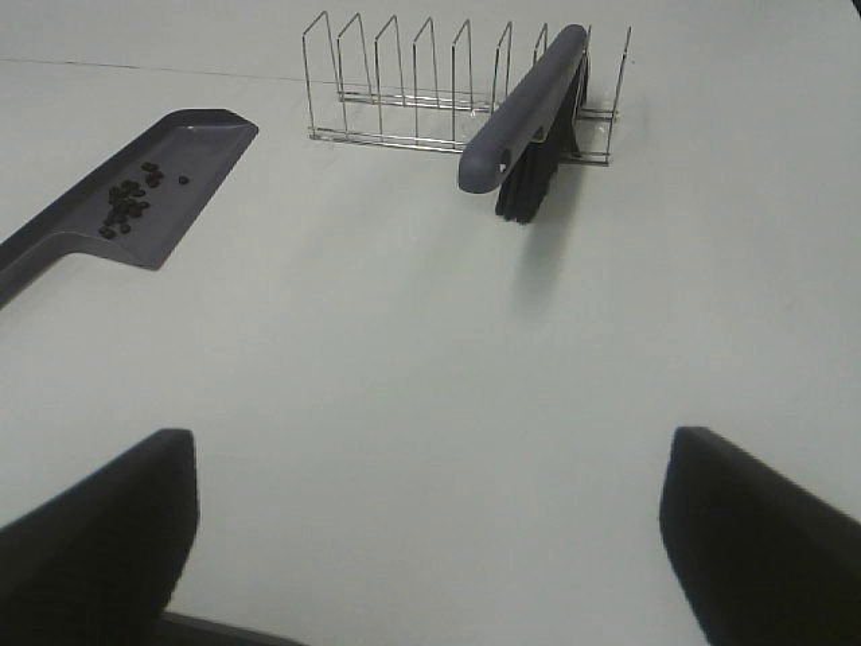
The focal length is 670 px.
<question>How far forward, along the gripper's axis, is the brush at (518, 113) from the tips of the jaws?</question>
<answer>0.375 meters</answer>
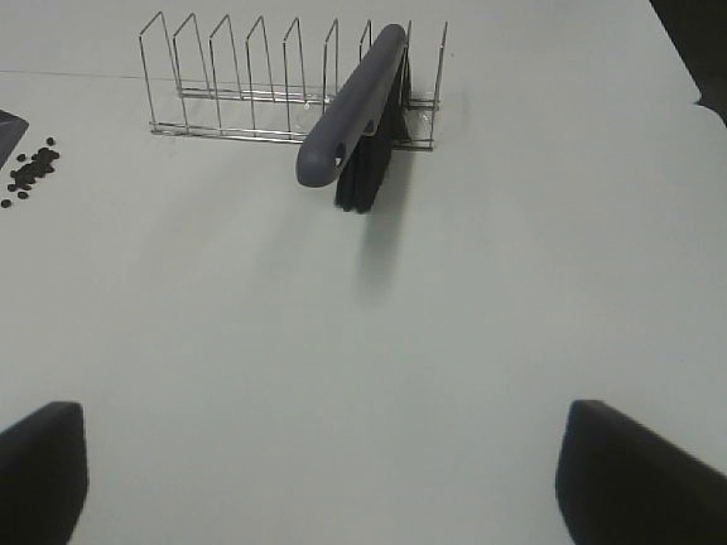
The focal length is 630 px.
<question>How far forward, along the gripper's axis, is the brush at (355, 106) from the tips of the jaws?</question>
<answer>0.384 meters</answer>
